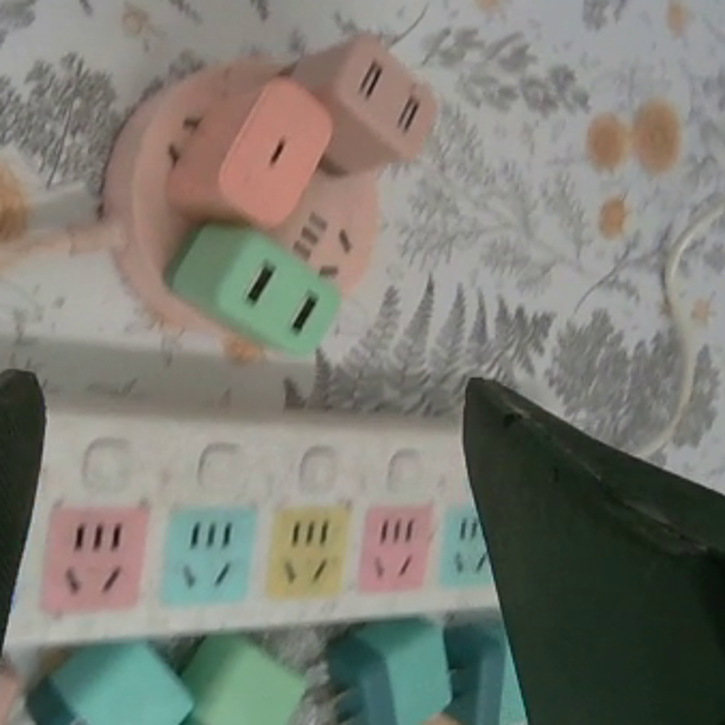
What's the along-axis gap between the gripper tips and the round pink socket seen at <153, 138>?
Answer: 5.3 in
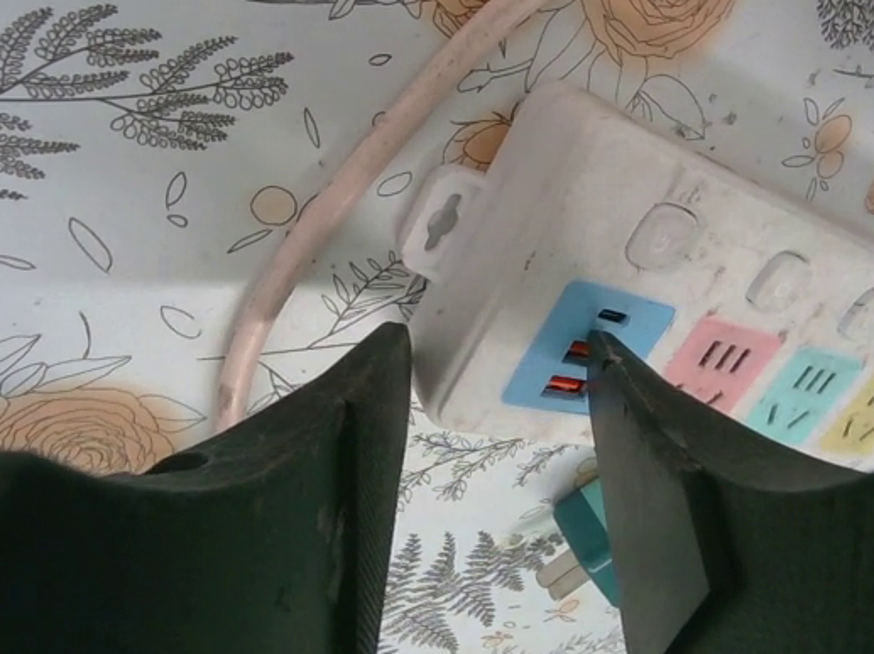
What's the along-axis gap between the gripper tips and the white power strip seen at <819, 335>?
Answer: 0.8 in
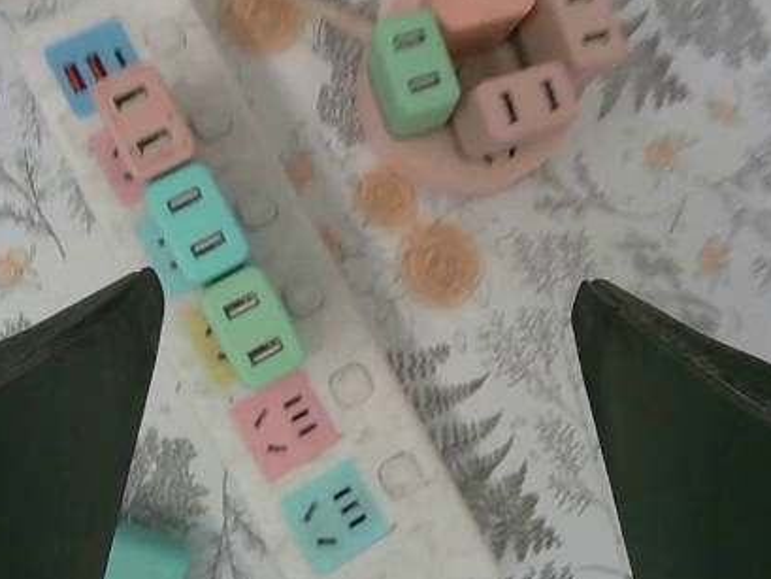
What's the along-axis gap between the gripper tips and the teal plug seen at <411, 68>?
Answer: 5.5 in
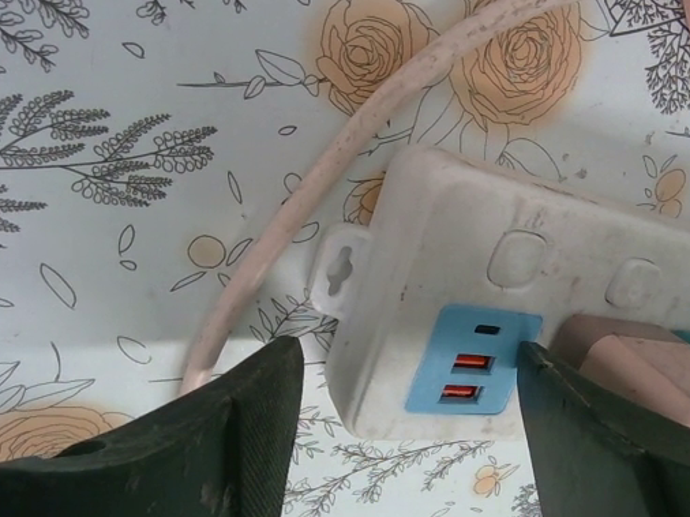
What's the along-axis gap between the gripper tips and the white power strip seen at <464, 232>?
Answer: 0.3 in
